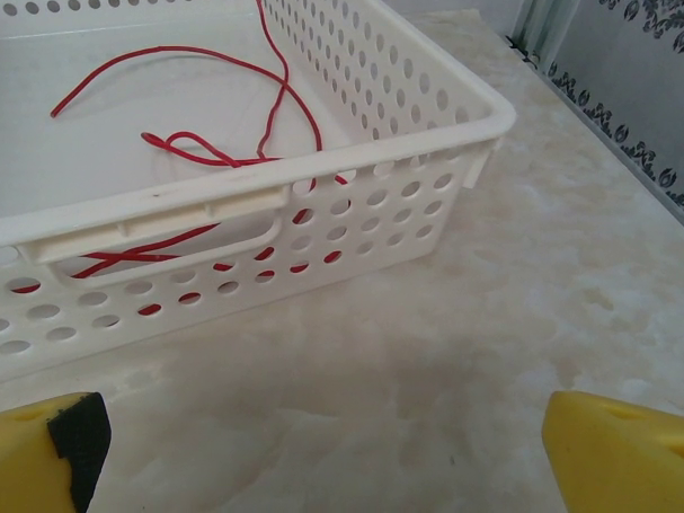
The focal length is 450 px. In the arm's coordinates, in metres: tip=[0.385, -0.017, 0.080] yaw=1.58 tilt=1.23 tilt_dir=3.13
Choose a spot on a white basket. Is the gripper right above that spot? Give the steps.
White basket: pixel (62, 188)
Where the gripper would land: (318, 505)
Offset right in the image ≈ -0.136 m
Offset up in the image ≈ 0.145 m
Image right, in the arm's axes = (cos(yaw), sin(yaw)) = (cos(1.58), sin(1.58)) = (-0.009, 1.000)
Image up, in the arm's axes = (-sin(yaw), cos(yaw)) = (-1.000, -0.009)
Move = offset right × image right + offset up × image up = -0.136 × (-0.009, 1.000) + 0.145 × (-1.000, -0.009) = (-0.144, -0.137) m
Target = tip + move = (0.385, -0.017) + (-0.144, -0.137) = (0.241, -0.154) m
Length of the move = √((-0.144)² + (-0.137)²) = 0.199 m
Lined up (within 0.02 m)? 0.199 ≥ 0.02, so no
